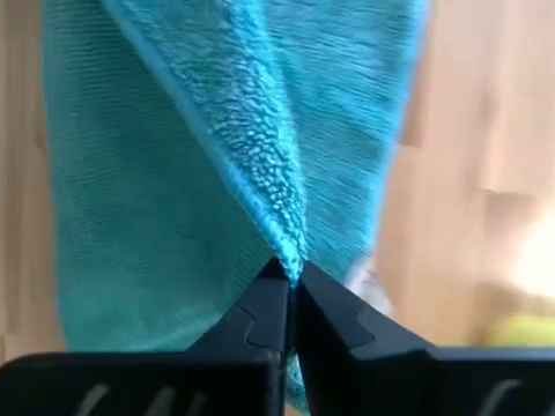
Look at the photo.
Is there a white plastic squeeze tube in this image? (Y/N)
N
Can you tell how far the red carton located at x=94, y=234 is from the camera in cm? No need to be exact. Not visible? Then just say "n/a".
n/a
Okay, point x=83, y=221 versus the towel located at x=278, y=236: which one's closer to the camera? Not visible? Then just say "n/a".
the towel located at x=278, y=236
